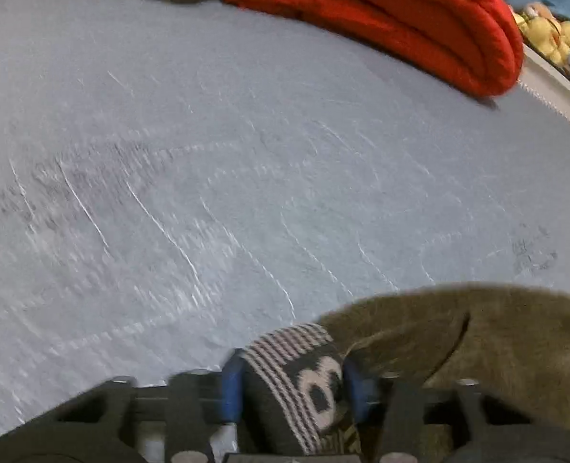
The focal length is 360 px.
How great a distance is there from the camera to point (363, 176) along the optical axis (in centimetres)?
30.1

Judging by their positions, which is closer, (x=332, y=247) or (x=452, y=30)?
(x=332, y=247)

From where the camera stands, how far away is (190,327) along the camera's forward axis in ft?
0.564

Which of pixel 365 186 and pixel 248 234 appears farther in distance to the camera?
pixel 365 186

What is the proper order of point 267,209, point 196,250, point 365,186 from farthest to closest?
1. point 365,186
2. point 267,209
3. point 196,250

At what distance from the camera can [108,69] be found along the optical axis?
1.023 feet

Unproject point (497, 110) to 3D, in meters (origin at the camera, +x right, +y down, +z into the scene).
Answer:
(0.446, -0.273, 0.630)

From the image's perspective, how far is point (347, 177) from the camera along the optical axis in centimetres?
29.1

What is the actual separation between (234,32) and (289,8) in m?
0.165

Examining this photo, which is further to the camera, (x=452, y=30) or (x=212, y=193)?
(x=452, y=30)

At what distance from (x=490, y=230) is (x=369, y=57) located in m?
0.381

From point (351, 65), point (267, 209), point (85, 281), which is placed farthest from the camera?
point (351, 65)

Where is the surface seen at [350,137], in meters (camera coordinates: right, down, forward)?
(0.063, -0.094, 0.338)

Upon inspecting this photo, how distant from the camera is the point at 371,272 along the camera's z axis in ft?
0.757

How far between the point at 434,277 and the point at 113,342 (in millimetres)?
219

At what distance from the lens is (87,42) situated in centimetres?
34.5

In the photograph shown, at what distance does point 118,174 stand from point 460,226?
0.289 meters

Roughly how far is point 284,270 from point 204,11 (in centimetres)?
50.6

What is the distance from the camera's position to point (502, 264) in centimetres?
28.8

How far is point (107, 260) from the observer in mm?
182

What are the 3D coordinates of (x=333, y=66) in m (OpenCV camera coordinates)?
(0.066, -0.236, 0.461)

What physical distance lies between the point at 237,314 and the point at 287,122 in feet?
0.664

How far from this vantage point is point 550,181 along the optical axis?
492 mm
